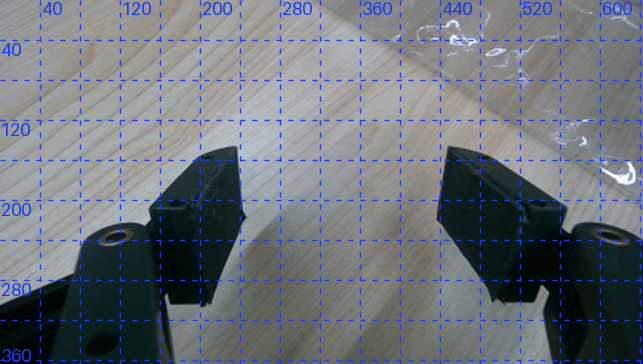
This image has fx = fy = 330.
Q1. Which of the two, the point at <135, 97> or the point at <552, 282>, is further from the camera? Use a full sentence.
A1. From the camera's viewpoint, the farther of the point at <135, 97> and the point at <552, 282> is the point at <135, 97>.

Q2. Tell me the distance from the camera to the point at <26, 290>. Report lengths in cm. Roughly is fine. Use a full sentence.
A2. By my estimate, the point at <26, 290> is 11 cm from the camera.

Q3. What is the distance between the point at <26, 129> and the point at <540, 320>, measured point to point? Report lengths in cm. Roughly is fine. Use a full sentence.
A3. The Euclidean distance from the point at <26, 129> to the point at <540, 320> measures 20 cm.

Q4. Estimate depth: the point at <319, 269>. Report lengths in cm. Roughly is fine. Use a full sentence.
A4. Measured from the camera, the point at <319, 269> is 11 cm away.

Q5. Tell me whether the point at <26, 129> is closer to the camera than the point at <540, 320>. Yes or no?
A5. no

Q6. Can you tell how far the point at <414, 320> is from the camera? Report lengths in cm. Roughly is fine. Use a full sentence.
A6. The estimated depth of the point at <414, 320> from the camera is 10 cm.

